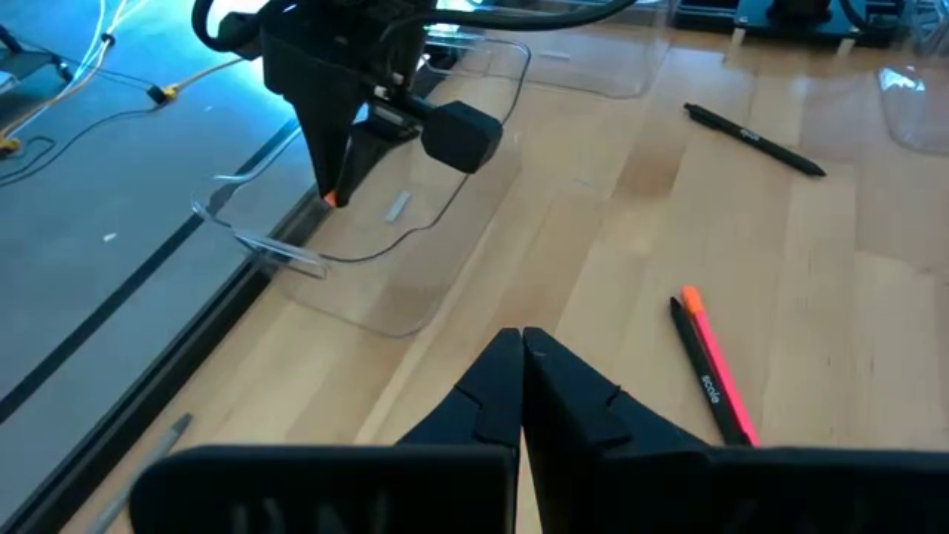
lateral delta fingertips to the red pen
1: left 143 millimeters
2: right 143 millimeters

2: right 143 millimeters

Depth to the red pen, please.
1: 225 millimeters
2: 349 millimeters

2: 349 millimeters

